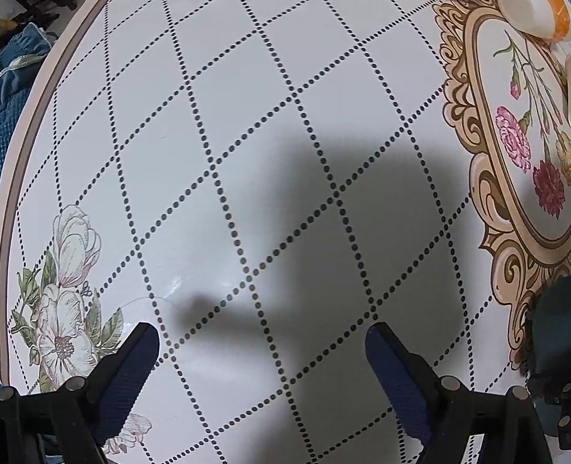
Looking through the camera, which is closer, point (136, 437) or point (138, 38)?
point (136, 437)

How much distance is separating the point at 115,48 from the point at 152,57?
47 millimetres

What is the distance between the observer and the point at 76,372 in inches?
5.45

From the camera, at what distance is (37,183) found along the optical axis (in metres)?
0.15

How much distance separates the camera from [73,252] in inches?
5.69

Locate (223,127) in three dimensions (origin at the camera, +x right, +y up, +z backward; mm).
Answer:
(-34, 60, -148)

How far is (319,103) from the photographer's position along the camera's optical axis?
0.485ft

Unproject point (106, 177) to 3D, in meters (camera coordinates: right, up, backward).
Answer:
(-0.112, 0.036, -0.147)

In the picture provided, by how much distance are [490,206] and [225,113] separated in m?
0.17

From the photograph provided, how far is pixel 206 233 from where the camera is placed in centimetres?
14.4

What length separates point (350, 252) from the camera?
14.2cm

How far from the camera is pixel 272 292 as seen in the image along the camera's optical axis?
0.463 ft

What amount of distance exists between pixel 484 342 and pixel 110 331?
238mm

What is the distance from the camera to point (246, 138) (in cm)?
14.7

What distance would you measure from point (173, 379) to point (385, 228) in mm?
148

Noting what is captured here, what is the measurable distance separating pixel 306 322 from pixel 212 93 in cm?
14.1

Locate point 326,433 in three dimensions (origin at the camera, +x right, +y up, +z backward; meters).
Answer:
(0.027, -0.120, -0.134)

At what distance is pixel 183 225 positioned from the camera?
144 mm

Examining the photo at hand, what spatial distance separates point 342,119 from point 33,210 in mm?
226
